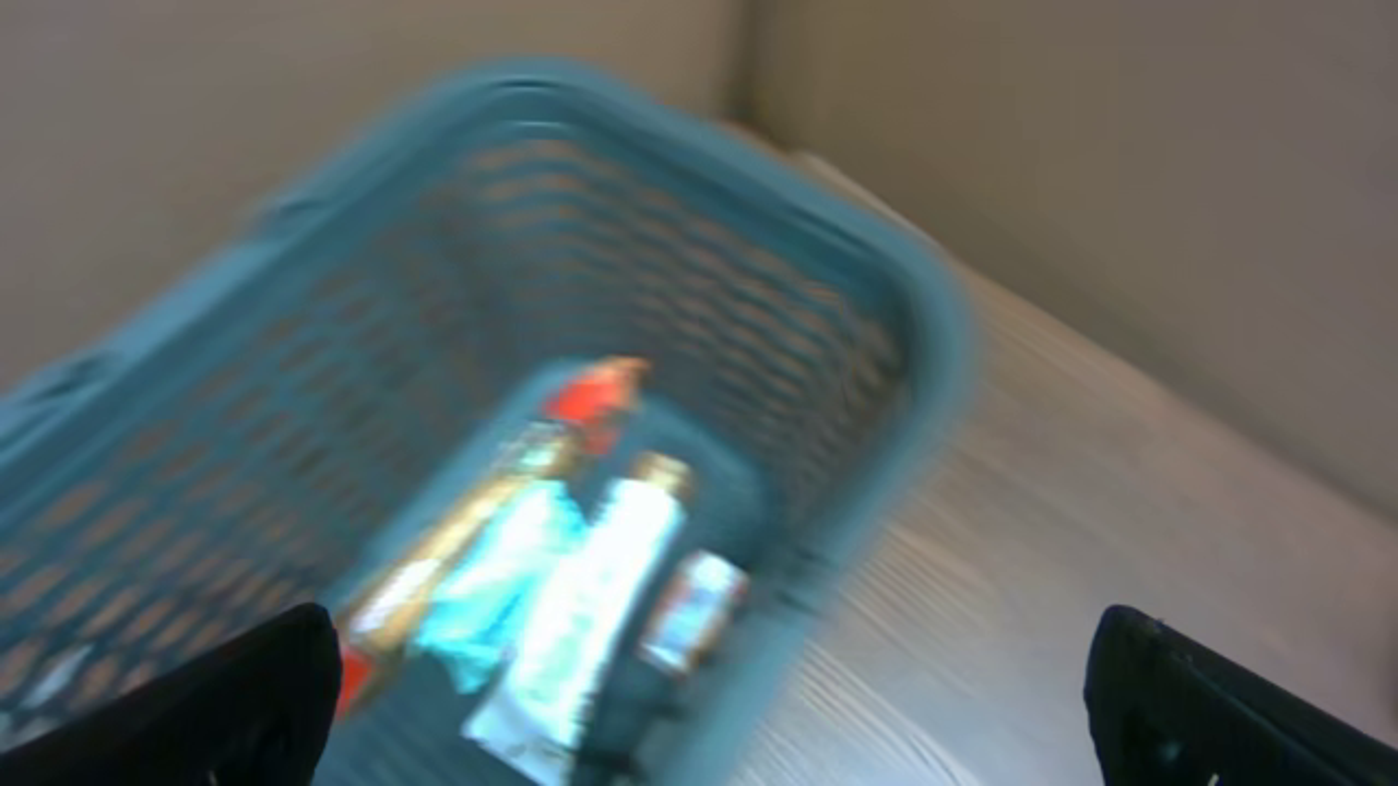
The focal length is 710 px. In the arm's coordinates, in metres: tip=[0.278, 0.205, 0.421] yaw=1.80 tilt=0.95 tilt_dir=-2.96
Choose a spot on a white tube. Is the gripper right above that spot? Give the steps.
White tube: pixel (606, 594)
Where the gripper would land: (657, 750)
Offset right in the picture ≈ -0.038 m
Offset up in the picture ≈ 0.090 m
Picture right, in the arm's axes = (cos(yaw), sin(yaw)) = (cos(1.80), sin(1.80)) = (-0.227, 0.974)
Picture up, in the arm's axes = (-sin(yaw), cos(yaw)) = (-0.974, -0.227)
Move = offset right × picture right + offset up × picture up = -0.038 × (-0.227, 0.974) + 0.090 × (-0.974, -0.227) = (-0.079, -0.057) m
New position = tip + move = (0.278, 0.205) + (-0.079, -0.057) = (0.199, 0.148) m
Length of the move = √((-0.079)² + (-0.057)²) = 0.097 m
Lined up (within 0.02 m)? 0.097 ≥ 0.02, so no
